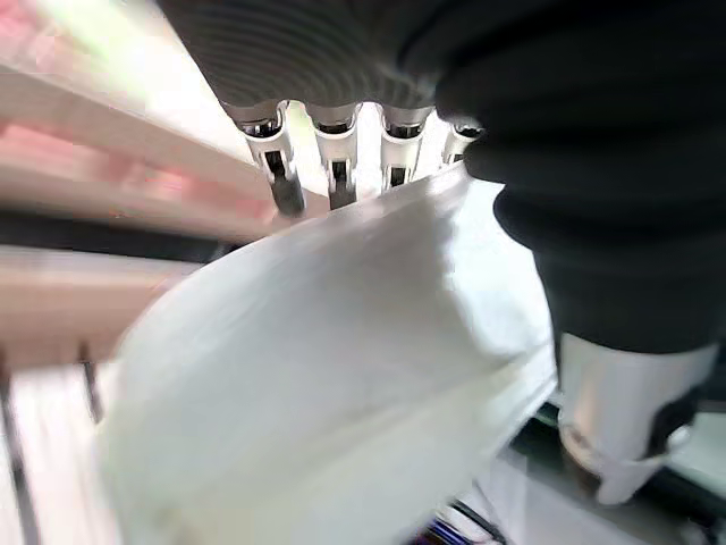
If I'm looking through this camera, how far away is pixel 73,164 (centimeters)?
31.3 cm
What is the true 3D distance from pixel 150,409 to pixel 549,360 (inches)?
4.8 in
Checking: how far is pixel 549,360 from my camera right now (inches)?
4.6 in
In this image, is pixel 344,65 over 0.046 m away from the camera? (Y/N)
Y
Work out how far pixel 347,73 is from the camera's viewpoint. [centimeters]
7.0 cm
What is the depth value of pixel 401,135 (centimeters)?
12.1 cm
